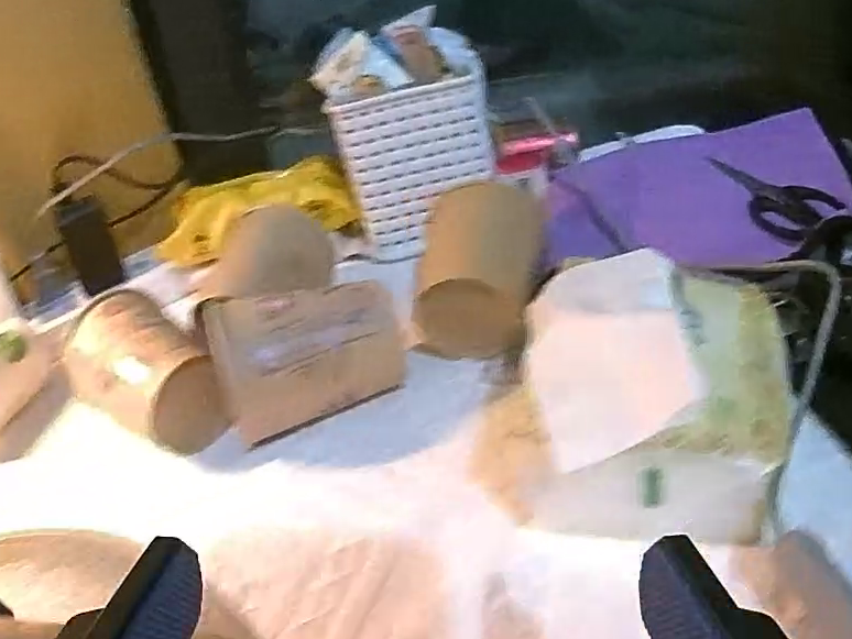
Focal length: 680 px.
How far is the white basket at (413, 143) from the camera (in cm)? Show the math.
Real size ≈ 9.5 cm
Edge pixels: (351, 184), (493, 148)
Apparent size = √((493 − 351)² + (184 − 148)²) = 146 px
Distance = focal length × real size ÷ apparent size = 680 × 9.5 ÷ 146 = 44.2 cm
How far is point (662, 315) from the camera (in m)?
0.223
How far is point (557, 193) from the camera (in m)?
0.404
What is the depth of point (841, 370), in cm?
25.5
